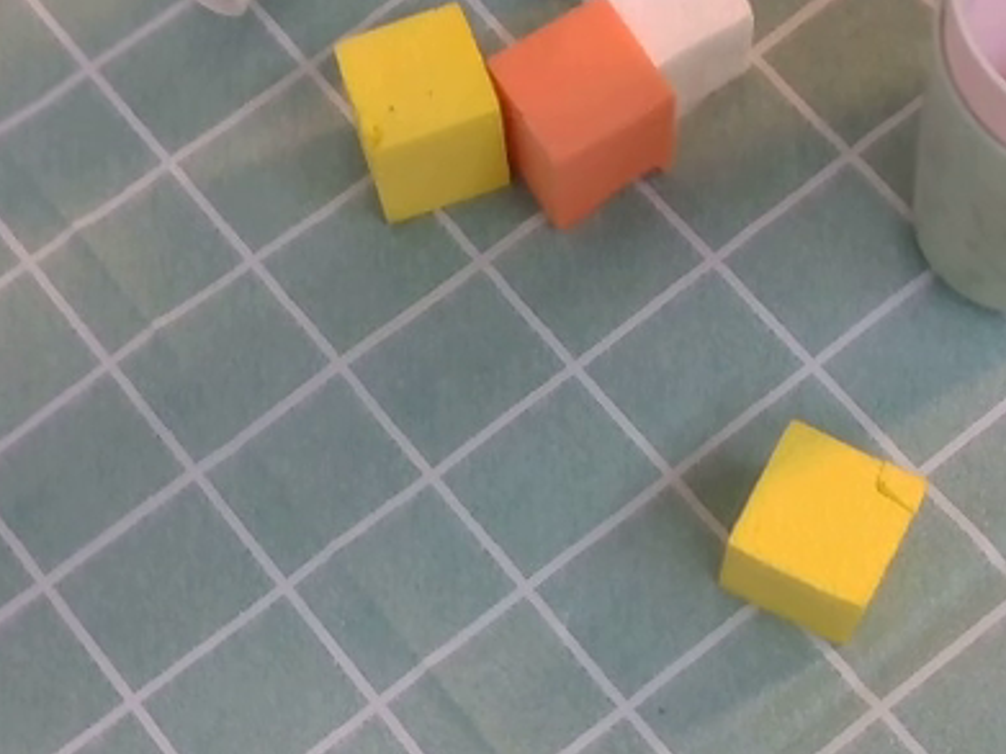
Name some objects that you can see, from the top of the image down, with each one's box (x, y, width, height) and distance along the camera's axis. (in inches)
- yellow cube: [337, 3, 172, 218], 15.6 in
- yellow cube: [720, 422, 206, 221], 14.2 in

